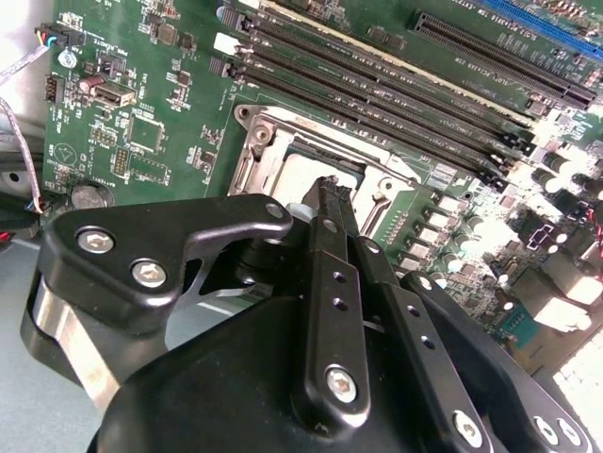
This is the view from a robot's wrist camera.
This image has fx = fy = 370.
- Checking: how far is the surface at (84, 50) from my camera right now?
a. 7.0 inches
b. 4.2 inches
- a.
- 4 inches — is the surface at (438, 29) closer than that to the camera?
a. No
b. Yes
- a.
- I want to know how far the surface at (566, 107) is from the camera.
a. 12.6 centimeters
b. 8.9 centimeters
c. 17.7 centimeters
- c.
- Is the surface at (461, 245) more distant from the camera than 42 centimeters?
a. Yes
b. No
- b.
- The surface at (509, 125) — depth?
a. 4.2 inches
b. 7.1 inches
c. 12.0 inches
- b.
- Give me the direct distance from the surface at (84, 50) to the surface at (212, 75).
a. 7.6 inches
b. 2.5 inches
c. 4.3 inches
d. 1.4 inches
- b.
